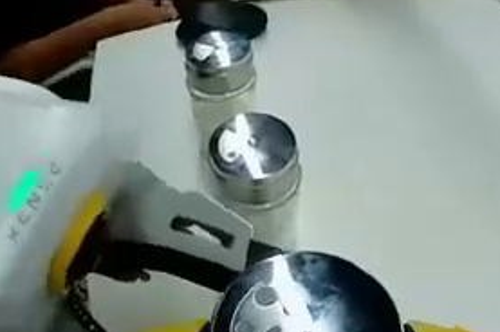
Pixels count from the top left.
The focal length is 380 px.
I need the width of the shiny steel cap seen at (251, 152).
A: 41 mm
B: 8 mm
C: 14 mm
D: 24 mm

A

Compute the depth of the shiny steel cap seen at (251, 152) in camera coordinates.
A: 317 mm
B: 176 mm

B

